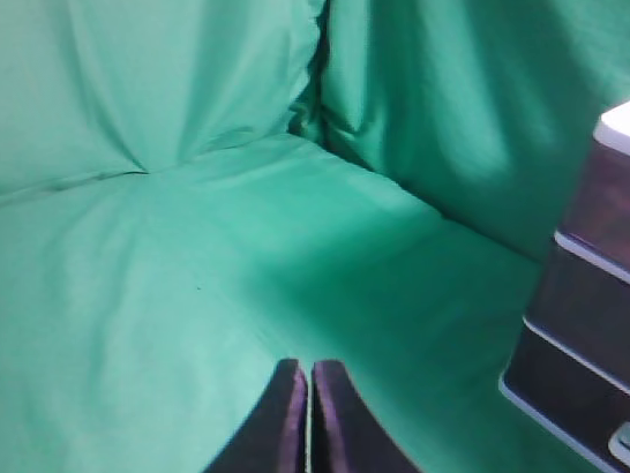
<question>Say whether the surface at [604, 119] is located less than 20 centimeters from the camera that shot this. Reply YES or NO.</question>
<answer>NO</answer>
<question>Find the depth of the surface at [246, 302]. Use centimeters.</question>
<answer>69.0</answer>
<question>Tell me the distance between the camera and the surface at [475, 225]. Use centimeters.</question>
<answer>82.5</answer>
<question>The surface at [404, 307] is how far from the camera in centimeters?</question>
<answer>68.6</answer>
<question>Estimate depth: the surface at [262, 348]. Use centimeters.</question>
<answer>62.6</answer>
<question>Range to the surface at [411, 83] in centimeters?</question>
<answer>82.9</answer>
